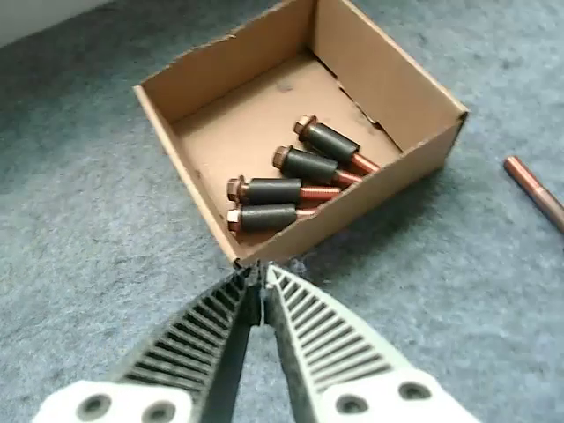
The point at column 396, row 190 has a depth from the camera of 25.5 centimeters.
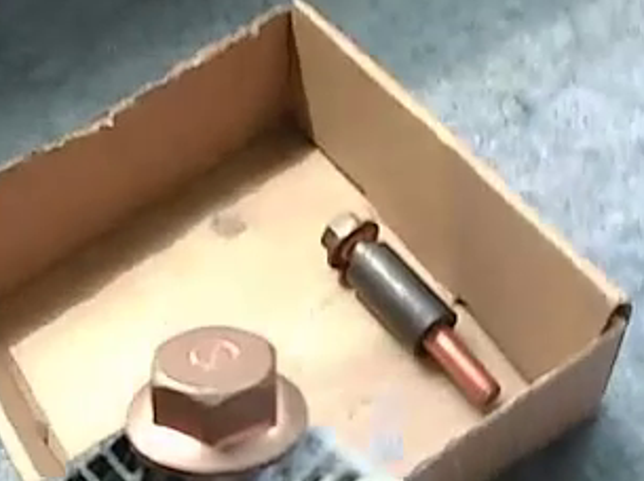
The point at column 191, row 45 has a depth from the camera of 39.2 centimeters.
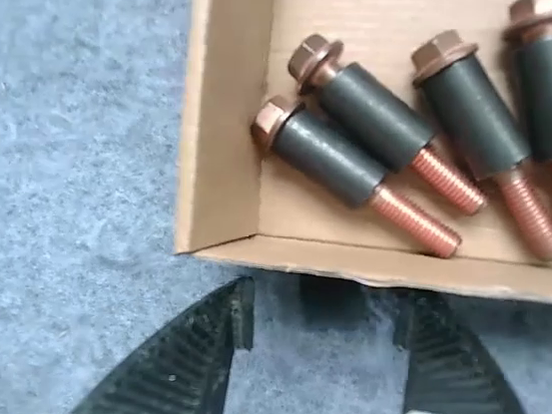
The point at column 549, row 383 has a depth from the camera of 13.8 centimeters.
